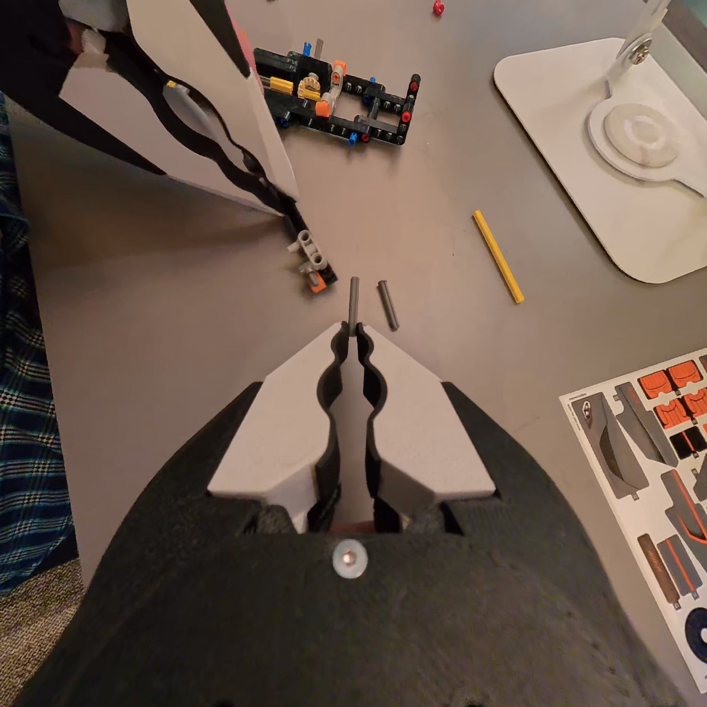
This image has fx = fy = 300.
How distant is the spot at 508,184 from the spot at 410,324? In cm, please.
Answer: about 14.1cm
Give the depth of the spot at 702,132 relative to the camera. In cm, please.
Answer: about 25.3cm
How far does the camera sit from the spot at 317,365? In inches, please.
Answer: about 4.0in
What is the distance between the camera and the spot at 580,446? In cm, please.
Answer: about 17.4cm
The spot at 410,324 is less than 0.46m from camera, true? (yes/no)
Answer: yes
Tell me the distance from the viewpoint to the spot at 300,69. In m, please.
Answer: about 0.212m
